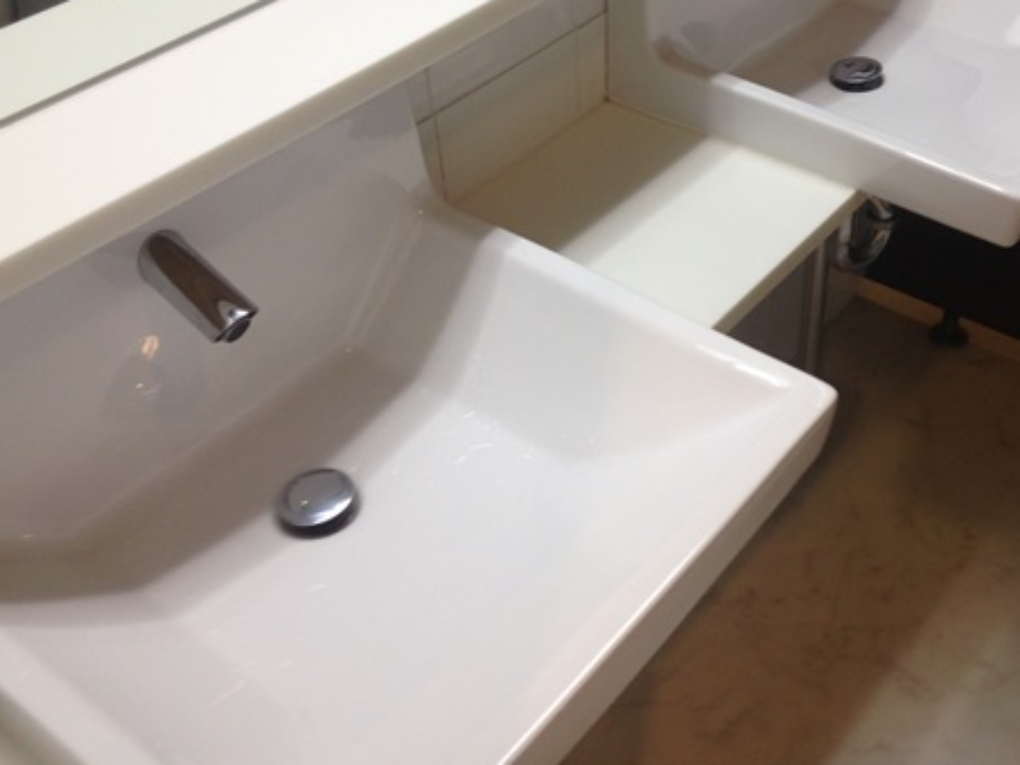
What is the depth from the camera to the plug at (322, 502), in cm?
111.1
